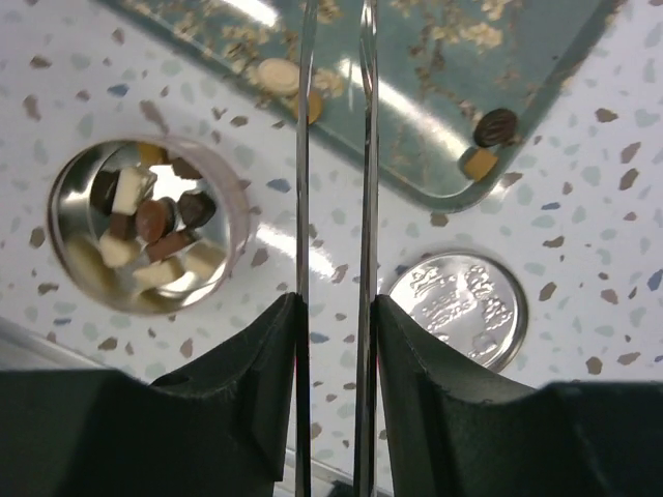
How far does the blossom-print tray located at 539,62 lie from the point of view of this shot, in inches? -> 12.7in
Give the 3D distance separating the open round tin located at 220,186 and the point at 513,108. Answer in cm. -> 24.1cm
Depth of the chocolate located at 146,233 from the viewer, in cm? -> 32.4cm
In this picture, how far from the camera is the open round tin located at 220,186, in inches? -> 11.3in
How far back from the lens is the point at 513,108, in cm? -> 33.0cm
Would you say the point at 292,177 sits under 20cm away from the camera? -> No
